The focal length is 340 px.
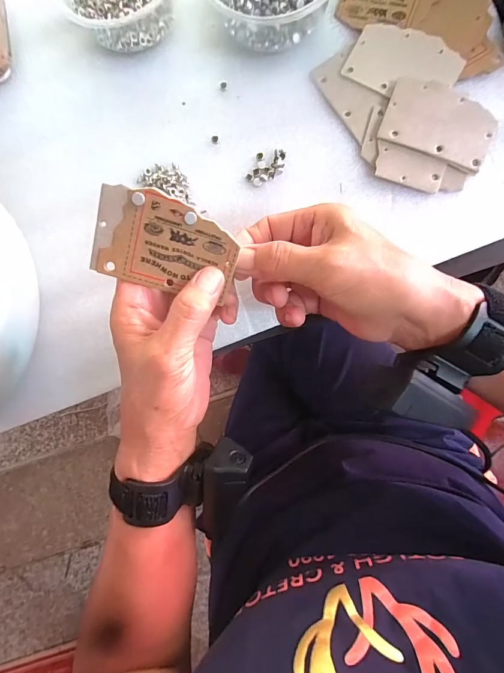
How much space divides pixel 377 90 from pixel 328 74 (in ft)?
0.142

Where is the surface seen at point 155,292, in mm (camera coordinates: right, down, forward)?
(-62, -29, 218)

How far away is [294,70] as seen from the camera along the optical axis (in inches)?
11.18

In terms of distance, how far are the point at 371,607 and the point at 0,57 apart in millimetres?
503

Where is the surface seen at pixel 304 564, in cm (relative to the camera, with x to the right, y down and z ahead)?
(3.9, 16.7, 24.7)

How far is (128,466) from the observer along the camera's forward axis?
8.69 inches

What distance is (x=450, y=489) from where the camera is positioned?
0.331 m

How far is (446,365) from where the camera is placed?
21.0cm

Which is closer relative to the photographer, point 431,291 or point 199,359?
point 431,291

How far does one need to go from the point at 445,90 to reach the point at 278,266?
0.218 metres

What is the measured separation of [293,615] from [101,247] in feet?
0.812

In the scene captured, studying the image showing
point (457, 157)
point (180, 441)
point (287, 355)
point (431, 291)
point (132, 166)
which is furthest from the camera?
point (287, 355)

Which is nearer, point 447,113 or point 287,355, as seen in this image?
point 447,113

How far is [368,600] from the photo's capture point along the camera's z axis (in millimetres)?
195

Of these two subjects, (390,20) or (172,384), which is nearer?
(172,384)

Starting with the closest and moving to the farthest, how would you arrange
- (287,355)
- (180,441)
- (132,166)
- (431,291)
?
(431,291)
(180,441)
(132,166)
(287,355)

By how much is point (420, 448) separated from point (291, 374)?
0.174 metres

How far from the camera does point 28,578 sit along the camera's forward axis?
1.066m

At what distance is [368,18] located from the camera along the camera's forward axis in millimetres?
280

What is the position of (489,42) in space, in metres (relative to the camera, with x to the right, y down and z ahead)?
(0.190, -0.234, 0.268)

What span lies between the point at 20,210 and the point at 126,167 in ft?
0.324

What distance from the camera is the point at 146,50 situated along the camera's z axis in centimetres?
29.4

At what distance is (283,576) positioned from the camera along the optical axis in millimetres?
240
